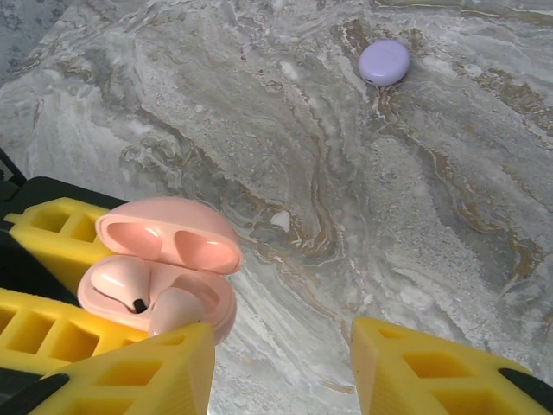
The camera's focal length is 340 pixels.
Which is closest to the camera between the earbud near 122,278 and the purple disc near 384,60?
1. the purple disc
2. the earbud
2. the earbud
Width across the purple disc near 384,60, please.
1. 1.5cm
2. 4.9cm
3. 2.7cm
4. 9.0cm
2. 4.9cm
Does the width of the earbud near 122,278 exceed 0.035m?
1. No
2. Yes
1. No
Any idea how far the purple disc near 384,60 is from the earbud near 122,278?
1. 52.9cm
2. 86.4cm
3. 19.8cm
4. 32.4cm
4. 32.4cm
